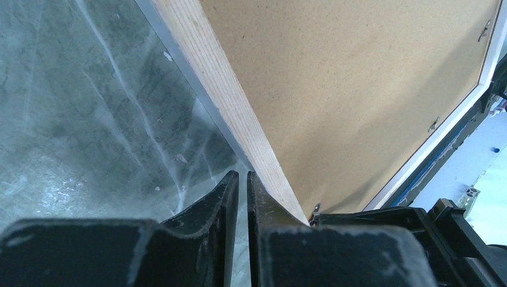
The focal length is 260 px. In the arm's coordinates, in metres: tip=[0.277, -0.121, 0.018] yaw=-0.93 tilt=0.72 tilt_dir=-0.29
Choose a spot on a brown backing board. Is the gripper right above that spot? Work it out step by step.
Brown backing board: pixel (354, 69)
Going straight down, the gripper lands at: (231, 165)
Offset right in the image: about 0.092 m
Offset up in the image: about 0.050 m
Image right, in the arm's axes = (cos(yaw), sin(yaw)) = (cos(-0.93), sin(-0.93)) = (0.598, -0.802)
Image up, in the arm's axes = (-sin(yaw), cos(yaw)) = (0.802, 0.598)
Move = offset right * image right + offset up * image up = 0.092 * (0.598, -0.802) + 0.050 * (0.802, 0.598) = (0.095, -0.044) m
Target = tip + move = (0.277, -0.121) + (0.095, -0.044) = (0.372, -0.165) m
Distance to move = sqrt(0.095^2 + (-0.044)^2) = 0.105 m
Lined up (within 0.02 m)? 0.105 >= 0.02, so no
